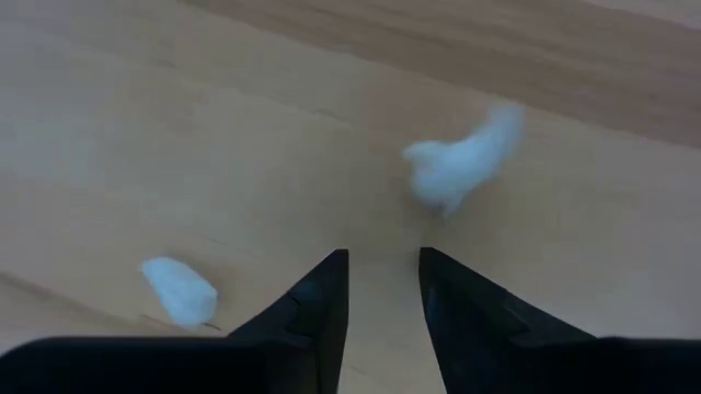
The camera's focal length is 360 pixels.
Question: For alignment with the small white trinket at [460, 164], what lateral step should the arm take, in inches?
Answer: 0.8 inches right.

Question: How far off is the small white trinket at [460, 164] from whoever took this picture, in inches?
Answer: 3.9 inches.

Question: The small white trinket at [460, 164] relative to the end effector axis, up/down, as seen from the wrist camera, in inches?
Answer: 1.2 inches up.

